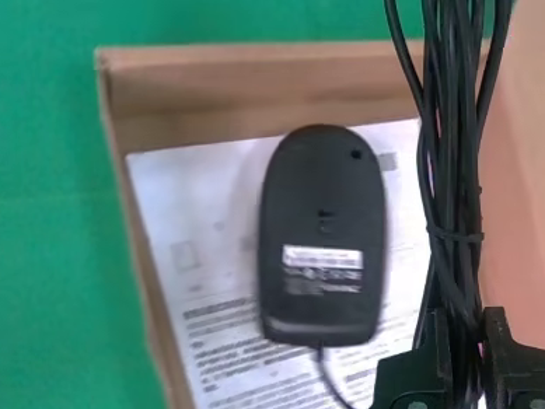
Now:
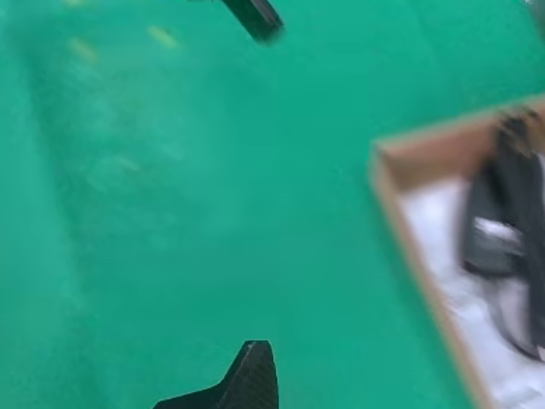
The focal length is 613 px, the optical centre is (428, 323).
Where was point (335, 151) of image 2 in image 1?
[26, 11]
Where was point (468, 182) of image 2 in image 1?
[271, 147]
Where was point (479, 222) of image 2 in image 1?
[276, 231]
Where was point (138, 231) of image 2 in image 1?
out of view
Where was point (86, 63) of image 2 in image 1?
out of view
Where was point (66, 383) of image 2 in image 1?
out of view
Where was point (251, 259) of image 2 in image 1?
out of view
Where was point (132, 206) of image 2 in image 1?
out of view
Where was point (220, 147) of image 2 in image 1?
out of view
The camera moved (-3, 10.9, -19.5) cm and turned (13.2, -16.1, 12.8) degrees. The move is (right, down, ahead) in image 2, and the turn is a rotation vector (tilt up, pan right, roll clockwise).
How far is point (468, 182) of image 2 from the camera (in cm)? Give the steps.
Match in image 1: (271, 147)
Lens distortion: small
With the camera's turn undone = (271, 147) rotated by (-13.2, 16.1, -12.8) degrees = (431, 314)
Disparity in y = 314 - 182 = 132 px
Pixels from centre = 314 - 323 = -9 px
Depth = (focal length × move down - pixels from centre × move ahead) / disparity = (613 × 10.9 - (-9) × (-19.5)) / 132 = (6681.7 - 175.5) / 132 = 6506.2 / 132 = 49.3 cm
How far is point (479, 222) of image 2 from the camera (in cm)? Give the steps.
Match in image 1: (276, 231)
Lens distortion: small
With the camera's turn undone = (276, 231) rotated by (-13.2, 16.1, -12.8) degrees = (450, 389)
Disparity in y = 389 - 222 = 167 px
Pixels from centre = 389 - 323 = 66 px
Depth = (focal length × move down - pixels from centre × move ahead) / disparity = (613 × 10.9 - 66 × (-19.5)) / 167 = (6681.7 - (-1287)) / 167 = 7968.7 / 167 = 47.7 cm
